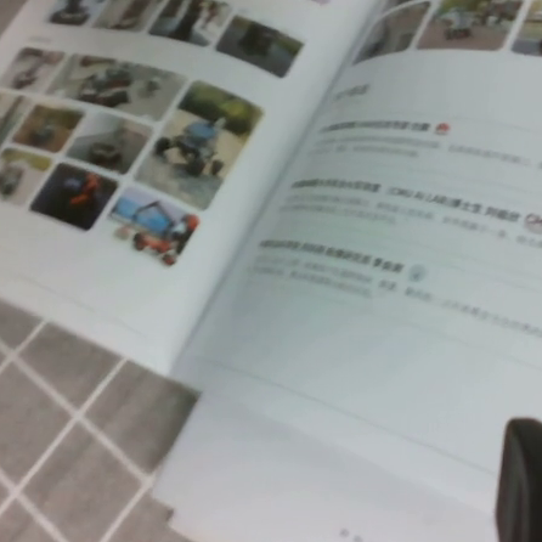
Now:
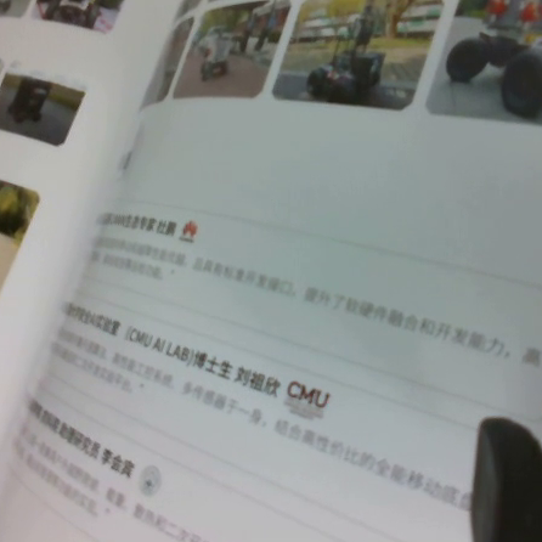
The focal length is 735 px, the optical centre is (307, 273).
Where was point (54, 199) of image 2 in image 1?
[280, 111]
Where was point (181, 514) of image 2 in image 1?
[446, 291]
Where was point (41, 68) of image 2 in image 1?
[269, 19]
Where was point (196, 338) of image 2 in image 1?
[451, 191]
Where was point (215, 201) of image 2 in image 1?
[462, 110]
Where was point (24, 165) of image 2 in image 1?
[254, 85]
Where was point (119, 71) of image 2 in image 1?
[338, 30]
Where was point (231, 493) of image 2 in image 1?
[487, 278]
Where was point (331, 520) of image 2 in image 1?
out of view
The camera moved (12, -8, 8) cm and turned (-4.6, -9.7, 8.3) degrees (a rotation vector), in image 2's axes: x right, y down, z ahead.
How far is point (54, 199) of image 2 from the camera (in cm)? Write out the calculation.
Same point in image 1: (280, 111)
Lens distortion: small
With the camera's turn undone = (280, 111) rotated by (4.6, 9.7, -8.3) degrees = (377, 44)
Shift in x = 377 - 54 = 323 px
Pixels from centre = 377 - 307 = 70 px
Depth = (focal length · move right - pixels from centre · move ahead) / shift = (735 · 12 - 70 · 8) / 323 = (8820 - 560) / 323 = 8260 / 323 = 25.6 cm
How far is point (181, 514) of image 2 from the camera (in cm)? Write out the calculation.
Same point in image 1: (446, 291)
Lens distortion: small
With the camera's turn undone = (446, 291) rotated by (4.6, 9.7, -8.3) degrees = (577, 201)
Shift in x = 577 - 181 = 396 px
Pixels from centre = 577 - 307 = 270 px
Depth = (focal length · move right - pixels from centre · move ahead) / shift = (735 · 12 - 270 · 8) / 396 = (8820 - 2160) / 396 = 6660 / 396 = 16.8 cm
